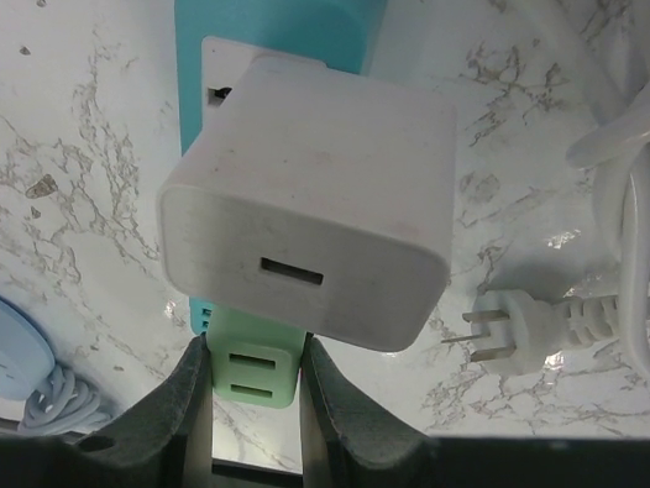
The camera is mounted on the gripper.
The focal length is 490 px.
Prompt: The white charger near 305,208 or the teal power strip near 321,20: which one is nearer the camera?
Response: white charger

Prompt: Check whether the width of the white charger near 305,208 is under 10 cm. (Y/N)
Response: Y

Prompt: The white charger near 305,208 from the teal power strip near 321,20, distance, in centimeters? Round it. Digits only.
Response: 6

